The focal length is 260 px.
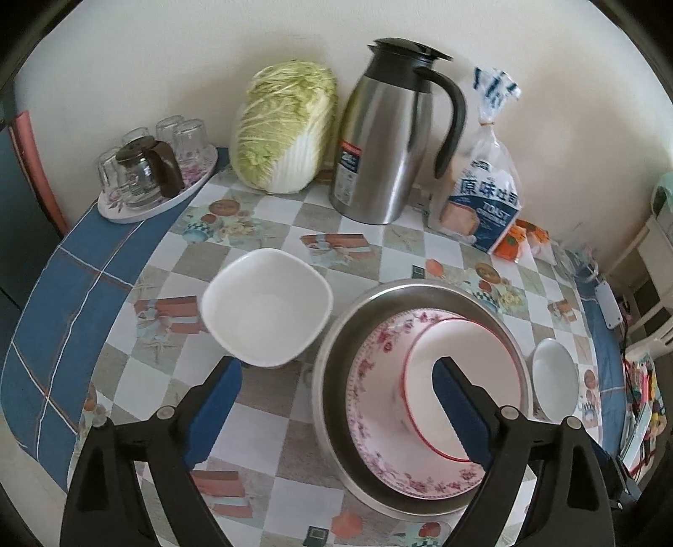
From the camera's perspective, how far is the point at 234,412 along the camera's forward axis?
0.22m

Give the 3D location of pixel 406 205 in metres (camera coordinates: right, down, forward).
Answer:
(0.127, -0.149, 0.434)

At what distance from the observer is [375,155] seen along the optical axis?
0.984 ft

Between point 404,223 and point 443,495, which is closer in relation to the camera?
point 443,495

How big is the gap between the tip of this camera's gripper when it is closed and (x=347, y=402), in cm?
7.4

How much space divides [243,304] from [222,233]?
13.3 centimetres

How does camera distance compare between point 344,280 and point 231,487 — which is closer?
point 231,487

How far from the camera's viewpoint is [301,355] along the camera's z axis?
0.26 meters

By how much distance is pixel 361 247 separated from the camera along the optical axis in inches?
14.10

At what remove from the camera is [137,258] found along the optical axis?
0.961ft

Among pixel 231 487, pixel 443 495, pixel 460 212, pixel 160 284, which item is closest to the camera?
pixel 443 495

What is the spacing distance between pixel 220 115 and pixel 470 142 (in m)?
0.48

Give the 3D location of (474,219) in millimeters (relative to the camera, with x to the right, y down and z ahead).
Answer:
(216, -108, 350)

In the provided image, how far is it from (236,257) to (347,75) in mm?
354

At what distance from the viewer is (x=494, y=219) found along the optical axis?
1.085ft

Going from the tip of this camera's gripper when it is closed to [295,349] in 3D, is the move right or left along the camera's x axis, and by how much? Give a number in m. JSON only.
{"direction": "left", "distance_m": 0.032}

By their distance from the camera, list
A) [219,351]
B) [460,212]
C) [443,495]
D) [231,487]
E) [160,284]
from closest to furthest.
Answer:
[443,495], [231,487], [219,351], [160,284], [460,212]

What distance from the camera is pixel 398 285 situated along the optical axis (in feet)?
0.82

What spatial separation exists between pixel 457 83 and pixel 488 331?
40.4cm

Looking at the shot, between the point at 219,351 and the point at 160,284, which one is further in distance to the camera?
the point at 160,284

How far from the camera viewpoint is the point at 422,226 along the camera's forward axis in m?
0.41

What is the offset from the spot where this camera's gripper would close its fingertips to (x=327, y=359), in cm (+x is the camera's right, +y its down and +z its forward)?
(-0.6, 2.1, 6.7)

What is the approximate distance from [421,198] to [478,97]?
0.754 ft

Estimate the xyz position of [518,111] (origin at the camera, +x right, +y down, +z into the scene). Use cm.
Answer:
(33.2, -32.0, 29.2)

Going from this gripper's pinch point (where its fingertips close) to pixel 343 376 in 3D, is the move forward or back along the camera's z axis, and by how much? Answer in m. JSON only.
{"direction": "forward", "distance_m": 0.067}

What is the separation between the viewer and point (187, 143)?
1.227ft

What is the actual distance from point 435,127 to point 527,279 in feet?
1.06
